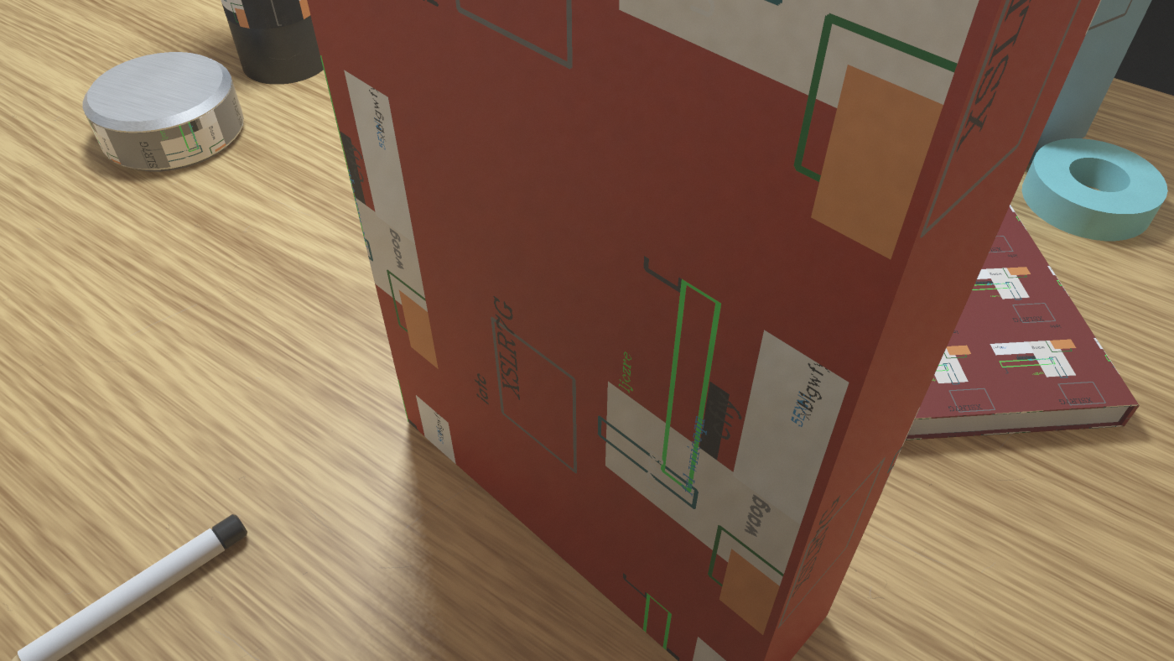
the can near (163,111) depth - 0.510 meters.
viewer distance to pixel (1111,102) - 0.582 meters.
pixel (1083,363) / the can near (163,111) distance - 0.504 meters.
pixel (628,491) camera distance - 0.279 meters.
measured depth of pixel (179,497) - 0.373 meters.
